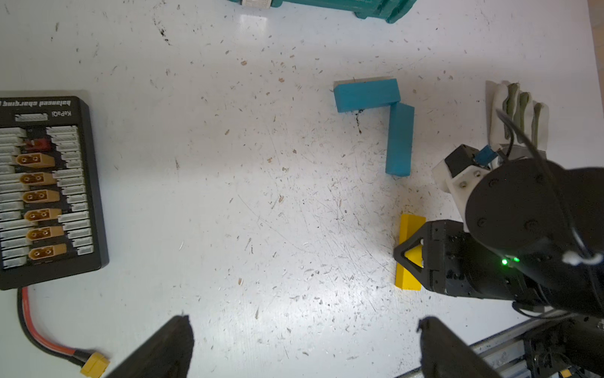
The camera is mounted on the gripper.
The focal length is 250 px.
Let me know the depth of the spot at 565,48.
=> 492 mm.
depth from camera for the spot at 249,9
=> 294 mm.
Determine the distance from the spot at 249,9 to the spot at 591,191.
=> 333 mm.
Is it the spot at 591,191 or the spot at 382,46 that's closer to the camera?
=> The spot at 591,191.
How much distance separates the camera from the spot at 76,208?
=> 218 mm.
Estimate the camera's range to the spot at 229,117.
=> 280 mm.
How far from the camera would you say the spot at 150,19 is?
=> 260 mm.
